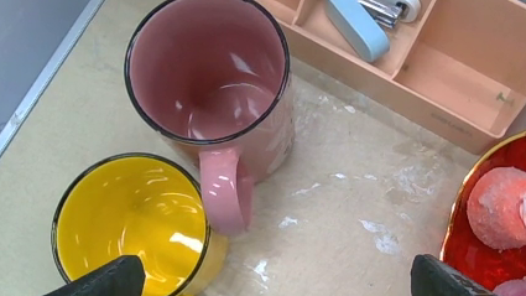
If this photo were mirrored by mistake, on which side of the pink mug at pixel (206, 57) would the pink sweet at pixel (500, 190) appear, left or right? Return JSON. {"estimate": "left"}
To bring the yellow mug at pixel (135, 204) horizontally closer to the pink sweet, is moving it rightward in the image the wrong way? Return JSON. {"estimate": "no"}
The yellow mug at pixel (135, 204) sits toward which compass direction, west or east, if this photo was taken with the camera level and looking south? Return JSON. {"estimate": "east"}
